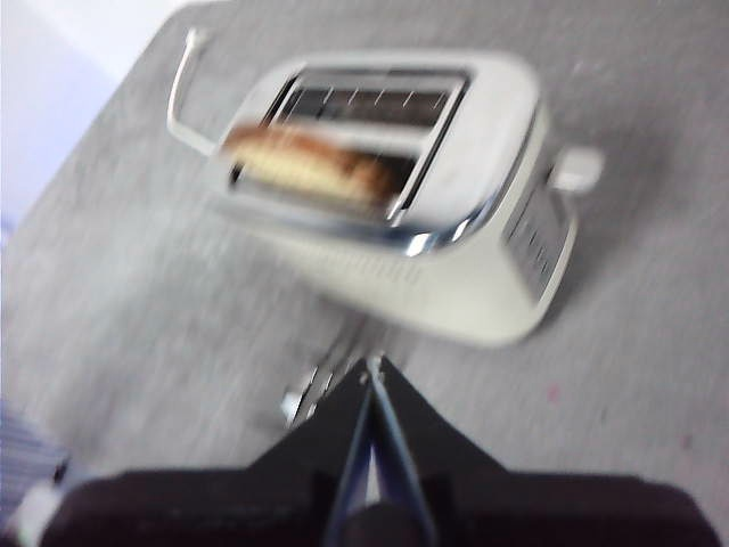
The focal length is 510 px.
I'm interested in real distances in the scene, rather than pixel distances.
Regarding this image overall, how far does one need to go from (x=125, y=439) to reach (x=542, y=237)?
1.633ft

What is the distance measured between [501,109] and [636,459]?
254mm

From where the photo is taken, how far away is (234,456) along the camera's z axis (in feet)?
1.65

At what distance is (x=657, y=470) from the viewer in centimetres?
34.7

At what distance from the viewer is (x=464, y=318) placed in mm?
376

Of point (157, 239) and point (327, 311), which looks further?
point (157, 239)

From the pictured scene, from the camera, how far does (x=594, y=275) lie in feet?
1.40

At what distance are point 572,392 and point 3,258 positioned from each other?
953 millimetres

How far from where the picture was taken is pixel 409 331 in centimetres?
47.9

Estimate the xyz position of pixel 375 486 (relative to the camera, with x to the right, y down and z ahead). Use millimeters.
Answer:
(1, 177, 425)

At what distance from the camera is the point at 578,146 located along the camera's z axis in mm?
488

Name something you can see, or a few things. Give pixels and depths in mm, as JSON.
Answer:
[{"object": "button", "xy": [575, 170], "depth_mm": 319}, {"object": "toaster", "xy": [478, 286], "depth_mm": 328}]

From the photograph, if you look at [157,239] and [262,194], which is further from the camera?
[157,239]

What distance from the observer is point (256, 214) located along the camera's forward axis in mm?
365

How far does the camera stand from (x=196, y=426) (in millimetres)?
539

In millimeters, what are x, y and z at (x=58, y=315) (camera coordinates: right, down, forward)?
(-454, 63, 744)

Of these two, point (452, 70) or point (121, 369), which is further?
point (121, 369)

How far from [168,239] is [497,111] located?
0.54 meters
